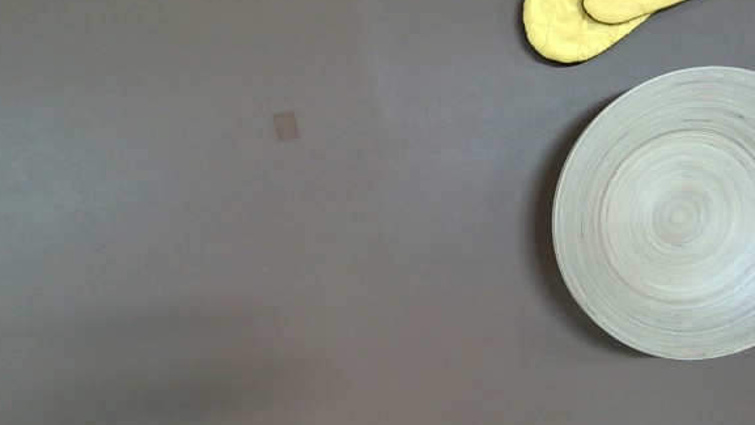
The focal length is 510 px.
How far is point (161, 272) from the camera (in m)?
0.561
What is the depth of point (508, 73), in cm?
53.5
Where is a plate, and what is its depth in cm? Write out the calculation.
Pixel: (664, 217)
Endpoints: (653, 80), (653, 355)
Size in pixels = 355 - 80 = 275 px
True size: about 28.6 cm
Depth = focal length * true size / size in pixels = 510 * 28.6 / 275 = 53.0 cm
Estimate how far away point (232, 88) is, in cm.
53.7
